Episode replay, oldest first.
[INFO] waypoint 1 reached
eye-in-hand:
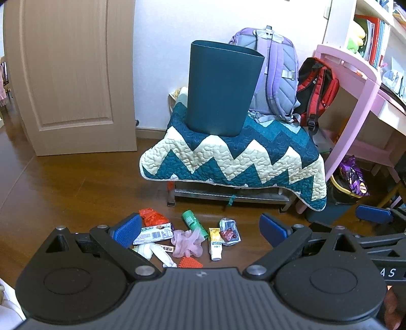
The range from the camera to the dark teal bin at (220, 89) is 51.6 centimetres.
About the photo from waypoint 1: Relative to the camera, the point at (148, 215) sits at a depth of 76.7 centimetres.
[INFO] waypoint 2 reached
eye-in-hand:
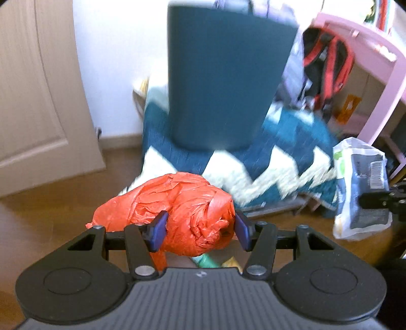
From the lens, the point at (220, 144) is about 38.9 centimetres away.
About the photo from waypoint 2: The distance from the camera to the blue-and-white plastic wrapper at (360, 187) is 15.7 centimetres.
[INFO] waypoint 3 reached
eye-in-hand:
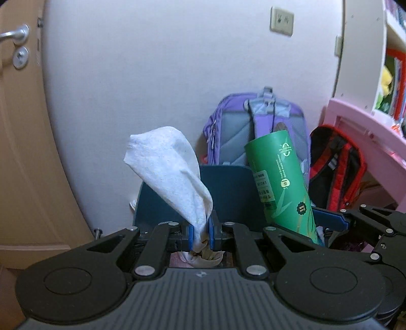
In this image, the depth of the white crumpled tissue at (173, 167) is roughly 11.1 centimetres.
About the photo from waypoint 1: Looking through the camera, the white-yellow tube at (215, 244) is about 70.6 centimetres away.
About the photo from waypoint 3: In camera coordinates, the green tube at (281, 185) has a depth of 15.8 centimetres.
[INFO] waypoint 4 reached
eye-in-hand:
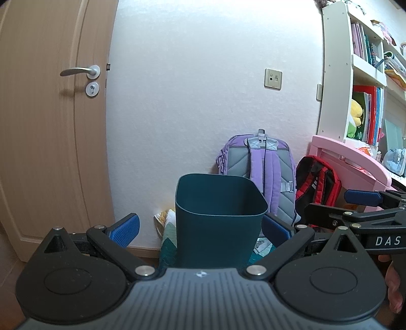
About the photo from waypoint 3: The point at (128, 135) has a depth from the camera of 57.7 centimetres.
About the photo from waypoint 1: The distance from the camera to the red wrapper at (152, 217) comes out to 76.2 centimetres.
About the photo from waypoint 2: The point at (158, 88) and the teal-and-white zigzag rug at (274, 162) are 43.7 centimetres apart.
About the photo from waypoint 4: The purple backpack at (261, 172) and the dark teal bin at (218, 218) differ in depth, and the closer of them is the dark teal bin.
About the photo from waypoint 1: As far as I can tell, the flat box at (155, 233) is 68.9 centimetres from the camera.
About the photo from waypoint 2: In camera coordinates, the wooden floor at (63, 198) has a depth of 69.3 centimetres.
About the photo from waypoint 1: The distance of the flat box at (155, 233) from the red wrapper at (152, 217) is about 9.0 centimetres.
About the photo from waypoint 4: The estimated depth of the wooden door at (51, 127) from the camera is 55.1 centimetres.
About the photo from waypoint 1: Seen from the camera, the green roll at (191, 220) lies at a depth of 78.1 centimetres.
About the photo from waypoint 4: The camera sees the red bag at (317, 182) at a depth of 69.6 centimetres.
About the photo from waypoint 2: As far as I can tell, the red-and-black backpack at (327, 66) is 50.2 centimetres from the camera.
